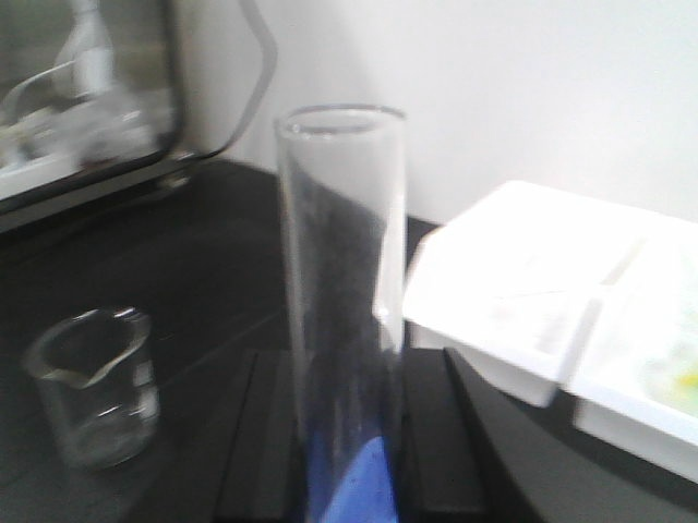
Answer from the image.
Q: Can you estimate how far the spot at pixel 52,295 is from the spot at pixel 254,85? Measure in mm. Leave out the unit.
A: 483
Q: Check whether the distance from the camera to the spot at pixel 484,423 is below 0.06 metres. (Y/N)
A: N
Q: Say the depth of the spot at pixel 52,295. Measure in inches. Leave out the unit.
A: 26.3
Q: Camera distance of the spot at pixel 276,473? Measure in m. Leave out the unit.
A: 0.076
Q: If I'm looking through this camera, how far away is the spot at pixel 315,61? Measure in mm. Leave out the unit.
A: 839
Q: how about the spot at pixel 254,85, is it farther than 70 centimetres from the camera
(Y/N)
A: Y
